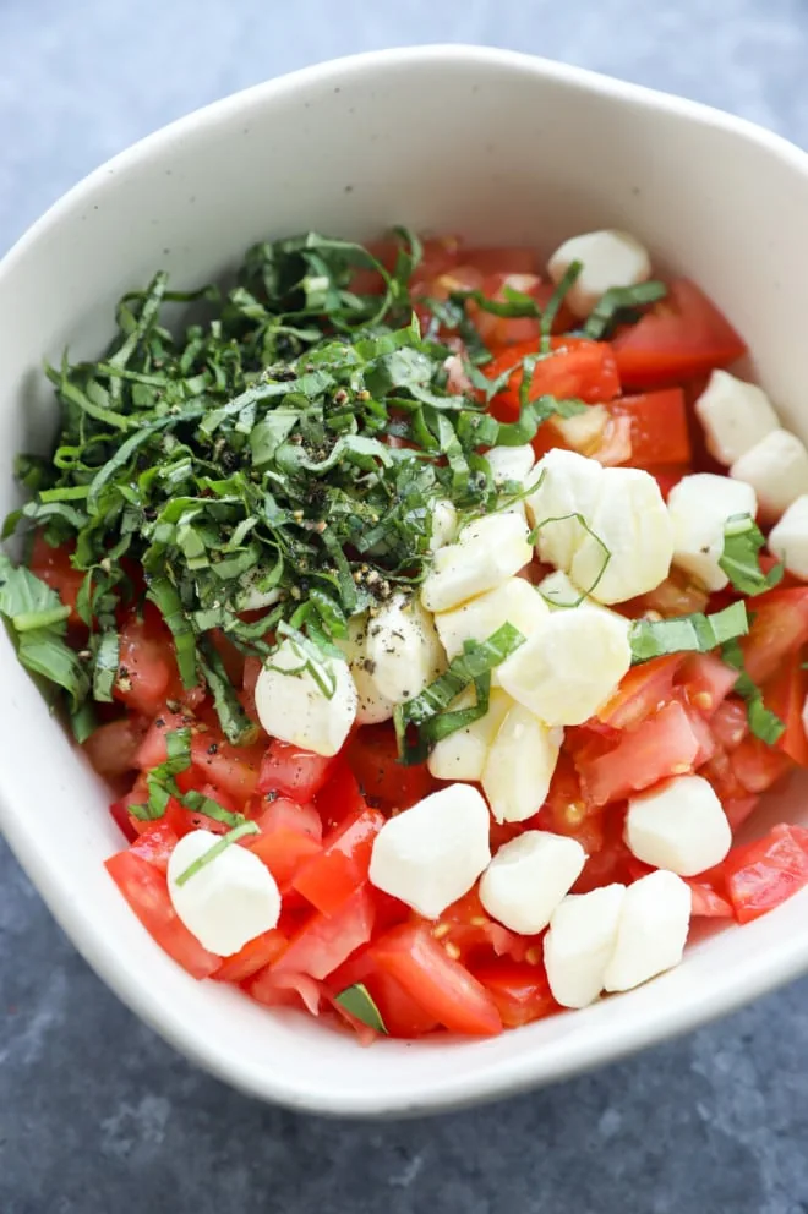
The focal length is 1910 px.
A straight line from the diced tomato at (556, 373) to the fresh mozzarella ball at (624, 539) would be 3.9 cm long.
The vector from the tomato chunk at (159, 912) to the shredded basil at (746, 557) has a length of 11.2 cm.
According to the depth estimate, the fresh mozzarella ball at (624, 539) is 30.6 cm from the camera.
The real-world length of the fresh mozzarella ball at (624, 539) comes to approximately 2.2 cm.
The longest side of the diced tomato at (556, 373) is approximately 2.2 cm.
